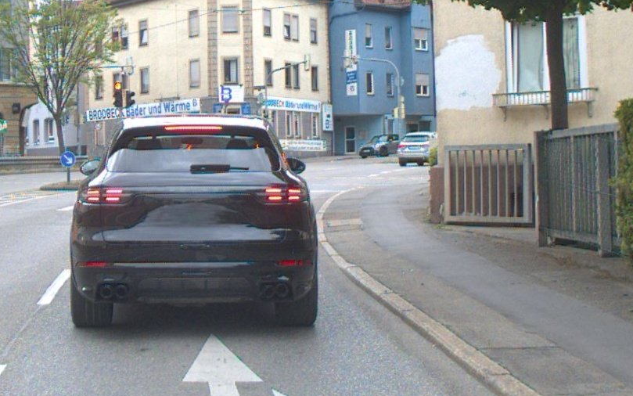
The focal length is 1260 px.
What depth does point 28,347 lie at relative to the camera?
9063 mm

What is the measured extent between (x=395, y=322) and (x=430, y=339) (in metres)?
0.90

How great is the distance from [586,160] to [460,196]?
622cm

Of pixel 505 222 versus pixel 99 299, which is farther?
pixel 505 222

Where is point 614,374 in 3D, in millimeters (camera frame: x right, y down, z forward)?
(1760, 996, 7809)

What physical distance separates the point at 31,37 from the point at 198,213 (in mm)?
63473

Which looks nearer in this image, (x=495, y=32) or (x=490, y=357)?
(x=490, y=357)

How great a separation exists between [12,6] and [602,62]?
51837mm

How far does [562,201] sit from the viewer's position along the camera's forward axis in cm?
1405

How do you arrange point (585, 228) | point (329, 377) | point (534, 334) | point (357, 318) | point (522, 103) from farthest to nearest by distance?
point (522, 103), point (585, 228), point (357, 318), point (534, 334), point (329, 377)

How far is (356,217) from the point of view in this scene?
21.0 metres

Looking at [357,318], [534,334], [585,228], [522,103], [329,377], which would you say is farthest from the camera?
[522,103]

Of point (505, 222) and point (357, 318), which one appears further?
point (505, 222)

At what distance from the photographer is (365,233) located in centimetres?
1889

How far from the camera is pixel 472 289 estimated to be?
11.8m

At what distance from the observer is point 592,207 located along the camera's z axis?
13030 millimetres

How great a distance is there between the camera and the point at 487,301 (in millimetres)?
10921

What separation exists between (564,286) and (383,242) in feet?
19.5

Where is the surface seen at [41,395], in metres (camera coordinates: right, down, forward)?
(-1.62, 1.11, 7.39)

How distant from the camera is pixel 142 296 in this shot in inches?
362

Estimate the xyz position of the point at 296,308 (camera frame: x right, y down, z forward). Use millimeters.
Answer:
(-164, 814, 9888)

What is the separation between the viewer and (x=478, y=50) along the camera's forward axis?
19403mm

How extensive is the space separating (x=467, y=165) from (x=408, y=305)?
28.7ft
